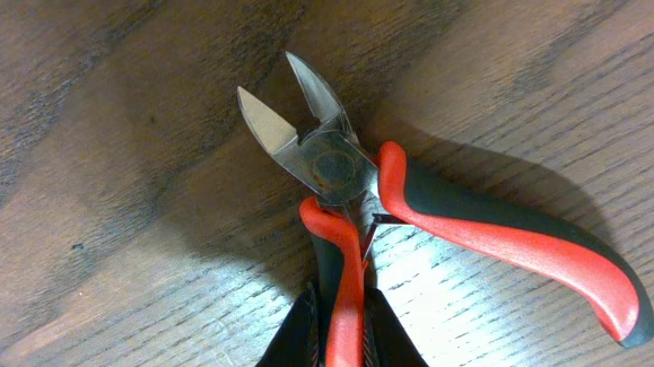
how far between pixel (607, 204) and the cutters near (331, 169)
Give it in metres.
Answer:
Close to 0.069 metres.
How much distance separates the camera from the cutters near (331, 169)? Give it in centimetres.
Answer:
Maybe 7.6 centimetres.
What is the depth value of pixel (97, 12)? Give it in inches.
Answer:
About 2.6 inches from the camera.
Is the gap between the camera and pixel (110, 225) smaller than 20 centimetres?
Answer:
Yes
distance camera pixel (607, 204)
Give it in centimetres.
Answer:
Somewhere near 8.7 centimetres.
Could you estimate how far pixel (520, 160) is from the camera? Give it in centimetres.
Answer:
About 8.1 centimetres.
